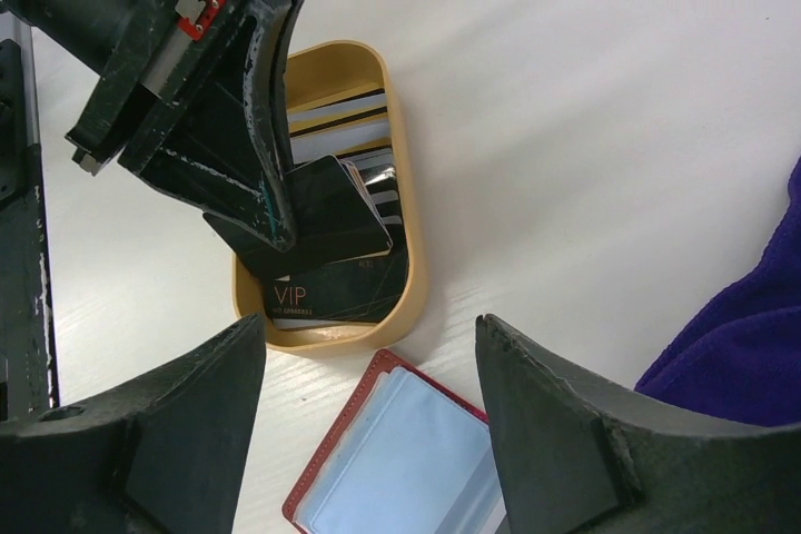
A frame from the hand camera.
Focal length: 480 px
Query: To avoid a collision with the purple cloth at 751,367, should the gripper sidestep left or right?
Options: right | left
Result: left
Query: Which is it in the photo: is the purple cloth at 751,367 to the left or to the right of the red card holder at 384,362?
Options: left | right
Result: right
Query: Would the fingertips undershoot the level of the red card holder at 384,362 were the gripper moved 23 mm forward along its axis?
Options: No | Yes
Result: Yes
